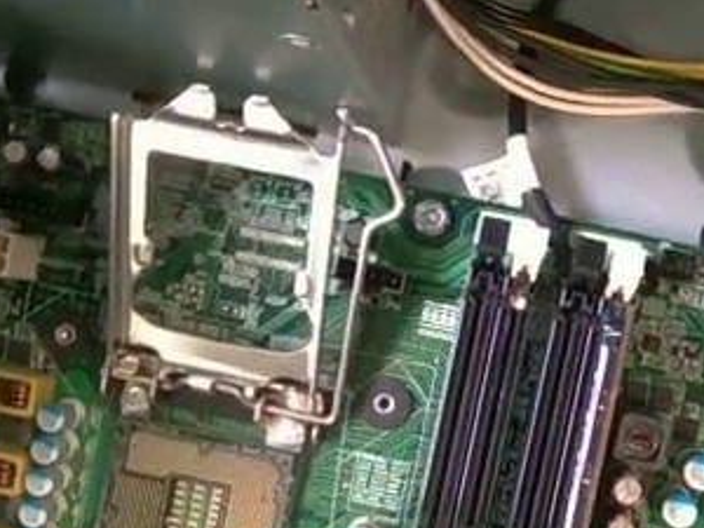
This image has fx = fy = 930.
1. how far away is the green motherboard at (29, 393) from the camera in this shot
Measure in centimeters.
Estimated at 22.0 cm.
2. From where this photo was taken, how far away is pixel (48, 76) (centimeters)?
Depth: 23.5 cm.
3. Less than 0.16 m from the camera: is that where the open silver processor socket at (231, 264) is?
no
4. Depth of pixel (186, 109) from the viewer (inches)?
7.8 in or so.
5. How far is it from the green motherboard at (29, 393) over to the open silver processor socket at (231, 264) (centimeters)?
About 5.4 cm, straight-line.
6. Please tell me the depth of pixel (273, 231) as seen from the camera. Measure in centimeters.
Close to 21.9 cm.
